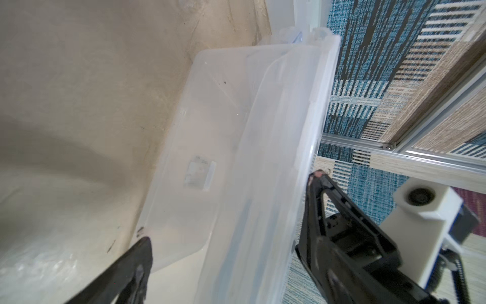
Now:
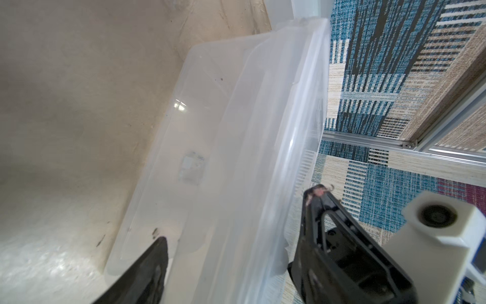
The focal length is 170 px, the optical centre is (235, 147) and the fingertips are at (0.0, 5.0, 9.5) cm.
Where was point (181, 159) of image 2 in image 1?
[188, 164]
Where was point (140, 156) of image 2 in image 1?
[151, 159]
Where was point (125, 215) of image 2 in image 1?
[139, 219]
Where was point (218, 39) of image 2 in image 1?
[225, 44]
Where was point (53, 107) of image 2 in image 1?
[70, 110]
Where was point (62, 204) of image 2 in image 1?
[76, 211]
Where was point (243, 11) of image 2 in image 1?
[248, 15]
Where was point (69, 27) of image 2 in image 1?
[90, 28]
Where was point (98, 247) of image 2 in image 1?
[109, 253]
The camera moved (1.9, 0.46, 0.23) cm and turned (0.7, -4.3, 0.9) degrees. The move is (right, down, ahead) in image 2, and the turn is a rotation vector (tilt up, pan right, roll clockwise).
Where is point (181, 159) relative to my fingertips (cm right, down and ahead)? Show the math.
Same point in image 1: (188, 164)
Lens distortion: small
Without the rotation = (188, 164) rotated by (-0.7, 4.3, -0.9) degrees = (202, 166)
Disparity in x = 202 - 181 = 21 px
Pixels from centre = 202 - 235 = -33 px
Depth = (focal length · move right - pixels from centre · move ahead) / disparity = (170 · 1.9 - (-33) · 0.23) / 21 = (323 - (-7.59)) / 21 = 330.59 / 21 = 15.7 cm
Right of the camera ≈ -4.9 cm
Down from the camera ≈ 1.0 cm
Offset = (right, down, depth) - fingertips = (-4.9, 1.0, 15.7) - (0.0, 5.0, 9.5) = (-4.9, -4.0, 6.2) cm
Is that point where the fingertips would close? no
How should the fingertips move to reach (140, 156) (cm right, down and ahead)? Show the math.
Same point in image 1: (151, 159)
Lens distortion: small
Without the rotation = (151, 159) rotated by (-0.7, 4.3, -0.9) degrees = (166, 162)
Disparity in x = 166 - 140 = 26 px
Pixels from centre = 166 - 235 = -69 px
Depth = (focal length · move right - pixels from centre · move ahead) / disparity = (170 · 1.9 - (-69) · 0.23) / 26 = (323 - (-15.87)) / 26 = 338.87 / 26 = 13.0 cm
Right of the camera = (x - centre x) · depth / focal length = (140 - 235) · 13.0 / 170 = -7.3 cm
Down from the camera = (y - centre y) · depth / focal length = (156 - 147) · 13.0 / 170 = 0.7 cm
Offset = (right, down, depth) - fingertips = (-7.3, 0.7, 13.0) - (0.0, 5.0, 9.5) = (-7.3, -4.3, 3.5) cm
Is that point where the fingertips would close? no
